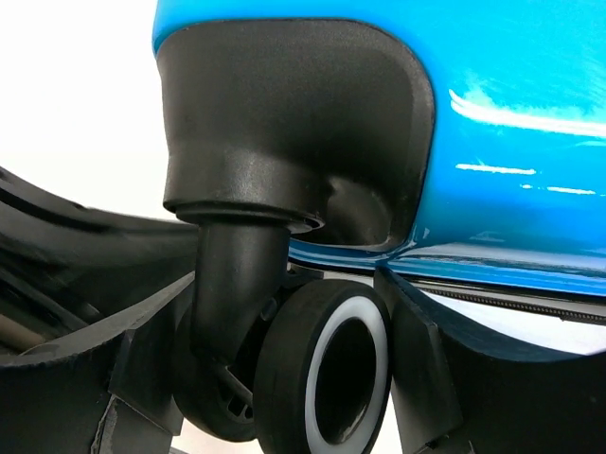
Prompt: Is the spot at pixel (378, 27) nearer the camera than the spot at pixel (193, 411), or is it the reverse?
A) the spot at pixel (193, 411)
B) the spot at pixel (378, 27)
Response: B

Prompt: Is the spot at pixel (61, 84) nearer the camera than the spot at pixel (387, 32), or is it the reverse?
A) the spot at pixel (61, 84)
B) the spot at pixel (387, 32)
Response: B

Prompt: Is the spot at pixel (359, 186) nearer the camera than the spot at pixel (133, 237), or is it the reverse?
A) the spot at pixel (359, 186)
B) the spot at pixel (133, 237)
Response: A

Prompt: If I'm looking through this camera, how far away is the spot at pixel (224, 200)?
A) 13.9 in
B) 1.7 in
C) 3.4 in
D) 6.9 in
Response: C

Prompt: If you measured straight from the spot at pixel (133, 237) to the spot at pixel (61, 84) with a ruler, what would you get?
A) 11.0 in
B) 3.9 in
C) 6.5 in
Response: A

